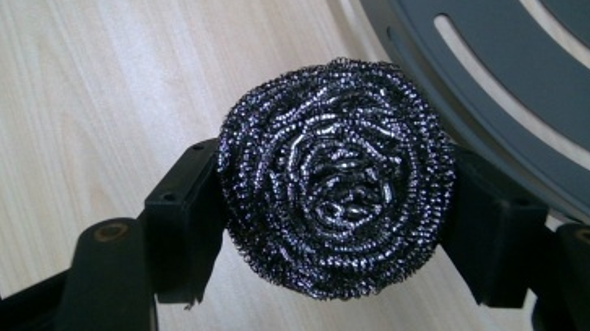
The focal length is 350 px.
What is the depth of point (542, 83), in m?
0.168
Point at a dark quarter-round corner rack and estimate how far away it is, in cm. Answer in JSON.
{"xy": [504, 18], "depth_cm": 17.0}
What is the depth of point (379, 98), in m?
0.067
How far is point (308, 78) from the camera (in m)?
0.069
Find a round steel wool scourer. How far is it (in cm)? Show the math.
Pixel: (337, 172)
Edges: (319, 67), (358, 295)
Size in pixels = √((358 − 319)² + (295 − 67)²) = 231 px
True size ≈ 4.6 cm
Distance from the camera = focal length × true size / size in pixels = 350 × 4.6 / 231 = 7.0 cm
